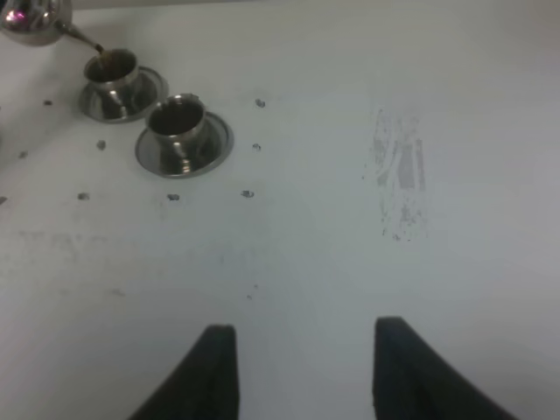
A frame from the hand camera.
Determine whether the point at (535, 136) or the point at (99, 402) is closer to the camera. -> The point at (99, 402).
What's the distance between the point at (264, 361) and the point at (99, 402) in m? Roughly is fine. -> 0.12 metres.
Tell me the distance from the viewpoint to the point at (485, 369). Report lengths in m. Roughly is fine. -> 0.36 metres.
Are the camera and the point at (252, 101) separated by more than 0.9 metres? -> No.
What is the distance between the camera and the point at (84, 401) in m? Roughly is fine. -> 0.38 metres.
